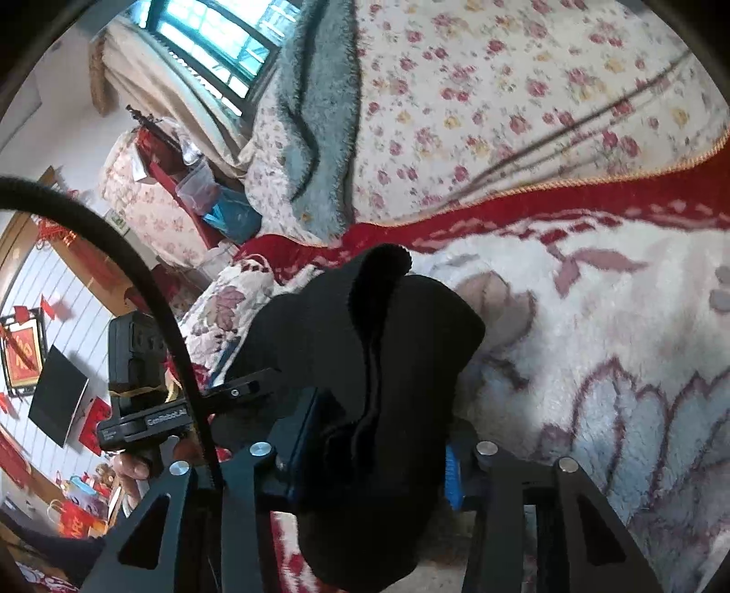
For this image, is the surface at (419, 531) less than 8 inches away from the camera?
=> Yes
Compare the surface at (167, 258) with the surface at (398, 467): which one is closer to the camera?
=> The surface at (398, 467)
The surface at (164, 137) closer than the surface at (336, 529)?
=> No
How long would a straight line from the surface at (164, 137) to the surface at (419, 531) be?
=> 69.2 inches
Is it the surface at (196, 209) or the surface at (256, 388) that's closer to the camera?
=> The surface at (256, 388)
